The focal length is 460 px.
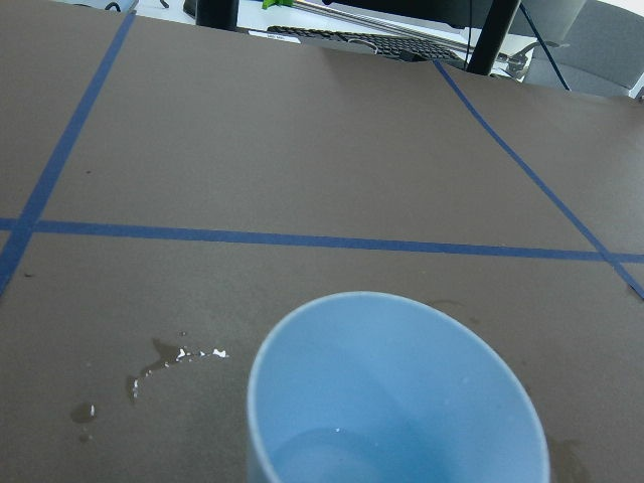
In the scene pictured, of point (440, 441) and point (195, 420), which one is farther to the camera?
point (195, 420)

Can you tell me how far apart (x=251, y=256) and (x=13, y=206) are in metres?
0.135

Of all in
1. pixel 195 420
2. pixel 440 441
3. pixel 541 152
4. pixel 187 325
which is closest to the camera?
pixel 440 441

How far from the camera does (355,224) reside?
319 millimetres

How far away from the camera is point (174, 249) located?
263 mm

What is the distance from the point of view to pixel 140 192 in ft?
0.966

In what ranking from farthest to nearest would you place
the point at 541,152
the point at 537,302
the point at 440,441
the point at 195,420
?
the point at 541,152 → the point at 537,302 → the point at 195,420 → the point at 440,441

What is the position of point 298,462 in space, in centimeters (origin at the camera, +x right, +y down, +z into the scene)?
(-0.9, 8.3, 17.2)

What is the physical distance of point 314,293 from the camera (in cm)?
26.0

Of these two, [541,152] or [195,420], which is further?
[541,152]

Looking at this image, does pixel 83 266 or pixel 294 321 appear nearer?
pixel 294 321

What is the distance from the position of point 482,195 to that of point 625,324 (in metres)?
0.144

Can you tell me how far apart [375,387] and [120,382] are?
0.108m

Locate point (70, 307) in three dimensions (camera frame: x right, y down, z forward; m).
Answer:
(-0.118, 0.032, 0.218)

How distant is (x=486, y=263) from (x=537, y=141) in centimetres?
27.2

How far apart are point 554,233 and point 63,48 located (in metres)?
0.468

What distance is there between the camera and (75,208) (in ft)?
0.886

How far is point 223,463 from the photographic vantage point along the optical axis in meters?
0.178

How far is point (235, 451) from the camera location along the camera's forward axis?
0.601 feet

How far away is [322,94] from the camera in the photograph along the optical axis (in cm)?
48.8

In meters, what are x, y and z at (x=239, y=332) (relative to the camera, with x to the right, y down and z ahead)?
(-0.040, 0.046, 0.228)

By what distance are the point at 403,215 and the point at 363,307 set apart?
0.206 metres

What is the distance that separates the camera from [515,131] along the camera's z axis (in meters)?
0.531
